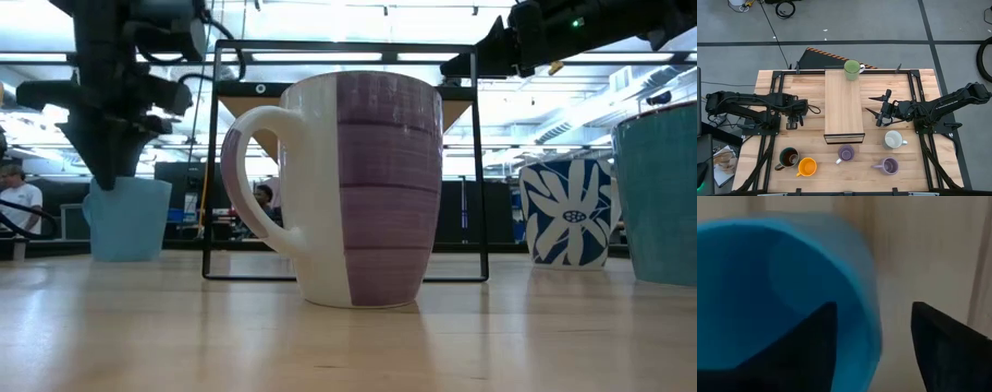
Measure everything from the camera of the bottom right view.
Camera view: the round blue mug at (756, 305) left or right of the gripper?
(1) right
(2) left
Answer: (2)
